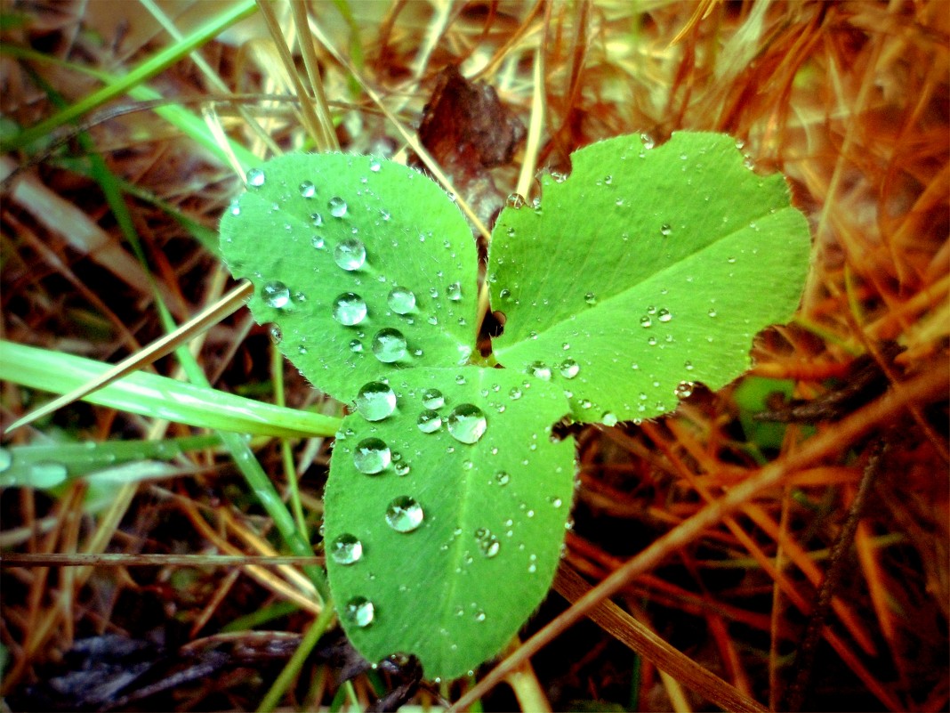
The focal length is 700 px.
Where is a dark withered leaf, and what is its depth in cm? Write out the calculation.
Location: (470, 137)
Opposite edges: (449, 67), (489, 222)
Size in the image = √((489 - 449)² + (222 - 67)²) = 160 px
Actual size ≈ 1.1 cm
Depth = focal length × actual size / size in the image = 700 × 1.1 / 160 = 4.8 cm
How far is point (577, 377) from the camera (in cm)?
3.4
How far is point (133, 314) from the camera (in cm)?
5.5
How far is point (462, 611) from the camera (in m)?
0.029
